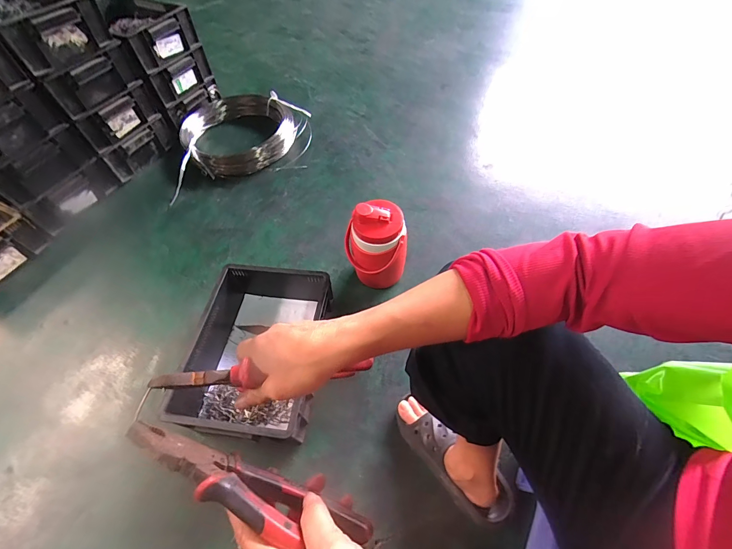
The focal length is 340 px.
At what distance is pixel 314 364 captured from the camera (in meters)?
0.27

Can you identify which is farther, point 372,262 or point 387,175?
point 387,175

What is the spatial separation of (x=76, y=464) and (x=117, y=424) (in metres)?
0.09

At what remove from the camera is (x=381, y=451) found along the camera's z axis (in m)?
0.64

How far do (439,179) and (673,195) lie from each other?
0.82 metres

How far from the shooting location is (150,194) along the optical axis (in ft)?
3.52

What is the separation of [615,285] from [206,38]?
1993mm

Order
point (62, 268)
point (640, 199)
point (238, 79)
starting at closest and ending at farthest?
point (62, 268)
point (640, 199)
point (238, 79)

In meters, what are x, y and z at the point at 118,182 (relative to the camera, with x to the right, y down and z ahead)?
(-0.781, -0.289, 1.061)

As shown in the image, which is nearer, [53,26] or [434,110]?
[53,26]

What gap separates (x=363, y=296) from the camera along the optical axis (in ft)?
2.77

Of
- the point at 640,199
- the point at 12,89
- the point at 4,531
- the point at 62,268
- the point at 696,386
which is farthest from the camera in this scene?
the point at 640,199

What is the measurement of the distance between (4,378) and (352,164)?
1.04 meters

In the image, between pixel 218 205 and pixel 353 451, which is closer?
pixel 353 451

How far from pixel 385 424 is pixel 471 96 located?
53.00 inches

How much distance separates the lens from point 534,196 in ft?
3.40

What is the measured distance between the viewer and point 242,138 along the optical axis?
1192 millimetres

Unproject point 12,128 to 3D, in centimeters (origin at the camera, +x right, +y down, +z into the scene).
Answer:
(-83.4, -34.5, 79.4)

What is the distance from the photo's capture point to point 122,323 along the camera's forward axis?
81.1cm

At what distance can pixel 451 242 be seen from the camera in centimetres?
95.8

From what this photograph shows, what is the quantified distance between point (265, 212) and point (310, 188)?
0.17 meters

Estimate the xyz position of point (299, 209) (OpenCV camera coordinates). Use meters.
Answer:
(-0.198, -0.196, 1.007)

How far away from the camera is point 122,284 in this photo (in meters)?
0.88
